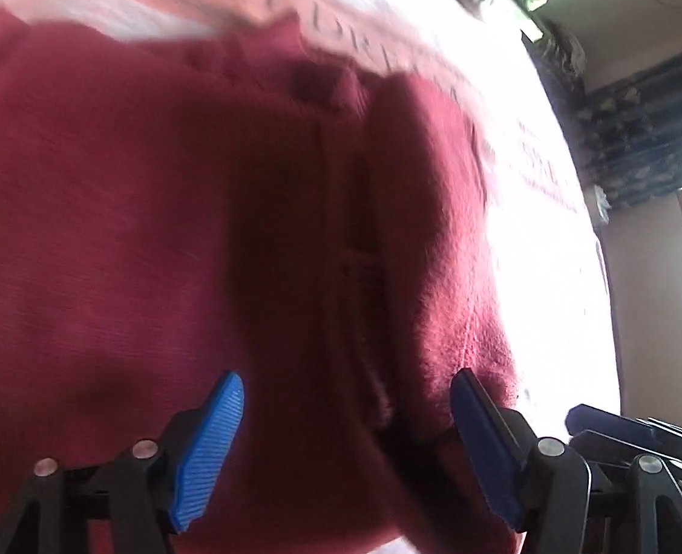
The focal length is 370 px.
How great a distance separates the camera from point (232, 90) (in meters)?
0.182

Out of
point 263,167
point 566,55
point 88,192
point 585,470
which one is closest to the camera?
point 585,470

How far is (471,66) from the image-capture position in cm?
44.6

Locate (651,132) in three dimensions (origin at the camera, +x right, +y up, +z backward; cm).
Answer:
(188.0, 87.8, -154.5)

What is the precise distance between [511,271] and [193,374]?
31.3 cm

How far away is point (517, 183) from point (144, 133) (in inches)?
16.27

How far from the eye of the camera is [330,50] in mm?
260

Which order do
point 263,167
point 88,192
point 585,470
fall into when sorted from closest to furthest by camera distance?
1. point 585,470
2. point 88,192
3. point 263,167

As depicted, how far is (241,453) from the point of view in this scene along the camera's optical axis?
134 millimetres

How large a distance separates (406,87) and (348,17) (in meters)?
0.225

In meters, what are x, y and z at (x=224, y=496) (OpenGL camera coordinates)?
(-0.046, -0.086, -0.123)

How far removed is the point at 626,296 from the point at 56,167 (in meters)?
2.446

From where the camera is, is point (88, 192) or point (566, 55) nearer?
point (88, 192)

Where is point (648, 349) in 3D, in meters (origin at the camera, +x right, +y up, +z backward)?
(1.782, -0.422, -1.589)

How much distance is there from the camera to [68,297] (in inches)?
4.62

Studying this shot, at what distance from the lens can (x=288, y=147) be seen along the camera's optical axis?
0.187 metres

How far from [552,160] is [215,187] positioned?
619mm

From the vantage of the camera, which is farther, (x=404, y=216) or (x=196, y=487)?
(x=404, y=216)

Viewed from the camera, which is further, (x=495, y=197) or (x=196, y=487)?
(x=495, y=197)

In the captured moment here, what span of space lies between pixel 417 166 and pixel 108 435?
0.519 ft

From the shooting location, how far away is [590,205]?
1712 mm

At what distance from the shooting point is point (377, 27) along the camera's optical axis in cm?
32.7

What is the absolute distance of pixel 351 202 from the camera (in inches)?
6.84
